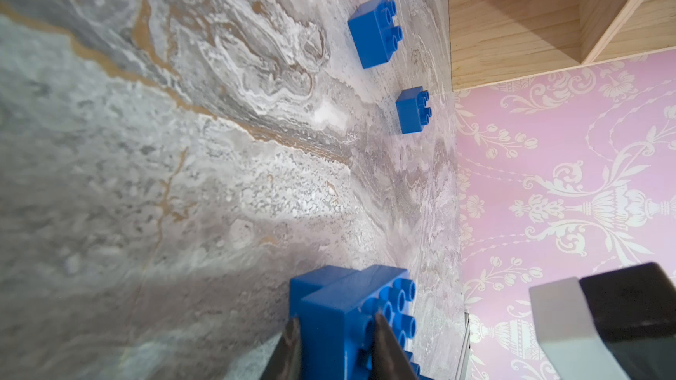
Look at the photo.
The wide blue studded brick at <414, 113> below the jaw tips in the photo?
no
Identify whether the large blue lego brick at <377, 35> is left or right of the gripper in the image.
right
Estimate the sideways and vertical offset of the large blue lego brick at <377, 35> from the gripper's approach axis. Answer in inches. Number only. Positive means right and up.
+1, +4
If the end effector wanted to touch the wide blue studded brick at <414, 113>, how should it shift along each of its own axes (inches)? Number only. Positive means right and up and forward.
+3, +1, +7
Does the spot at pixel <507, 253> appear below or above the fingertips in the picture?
above
